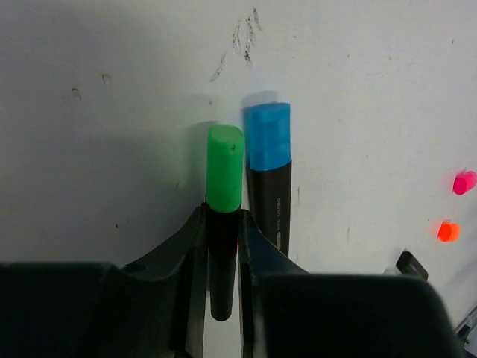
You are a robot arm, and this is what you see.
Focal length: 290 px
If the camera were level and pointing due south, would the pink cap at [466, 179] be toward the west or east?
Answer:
west
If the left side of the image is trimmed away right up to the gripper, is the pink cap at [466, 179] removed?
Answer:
no
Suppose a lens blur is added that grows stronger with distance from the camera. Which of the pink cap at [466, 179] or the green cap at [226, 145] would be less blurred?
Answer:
the green cap
